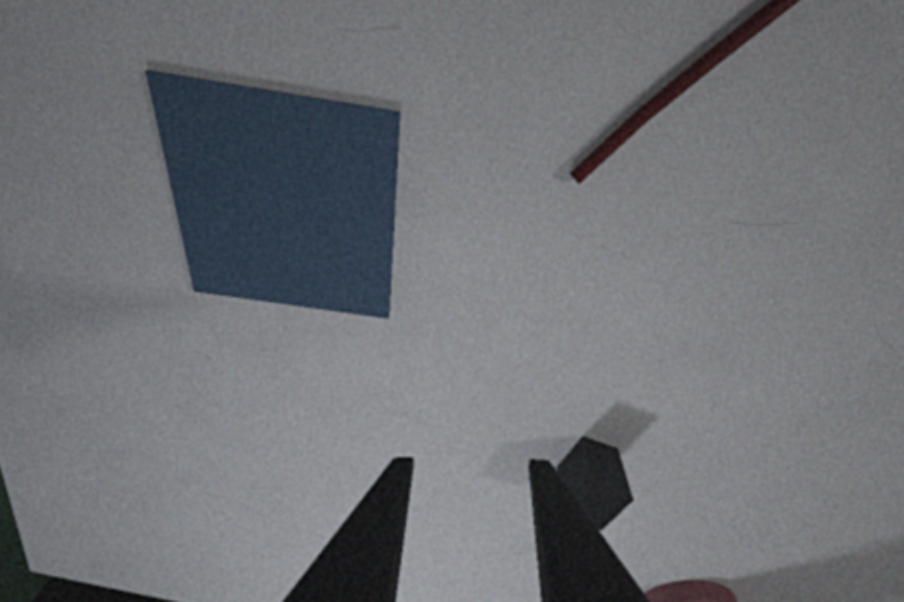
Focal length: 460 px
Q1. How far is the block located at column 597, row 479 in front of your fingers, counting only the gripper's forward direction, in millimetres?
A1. 86 mm

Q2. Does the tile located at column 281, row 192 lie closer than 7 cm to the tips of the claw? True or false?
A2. false

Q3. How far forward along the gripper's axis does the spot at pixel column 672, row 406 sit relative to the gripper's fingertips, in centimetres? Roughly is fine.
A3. 12 cm

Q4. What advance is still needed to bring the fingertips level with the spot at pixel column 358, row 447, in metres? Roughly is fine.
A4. 0.12 m

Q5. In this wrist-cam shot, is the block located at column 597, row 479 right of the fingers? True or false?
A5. true

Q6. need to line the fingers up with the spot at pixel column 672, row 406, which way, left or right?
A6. right

